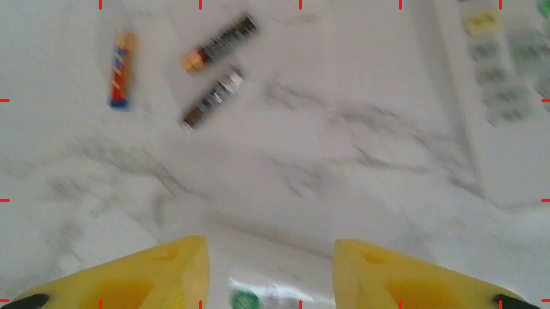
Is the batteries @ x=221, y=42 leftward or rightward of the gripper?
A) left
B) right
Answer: A
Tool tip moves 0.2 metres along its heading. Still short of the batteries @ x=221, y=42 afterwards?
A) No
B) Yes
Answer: A
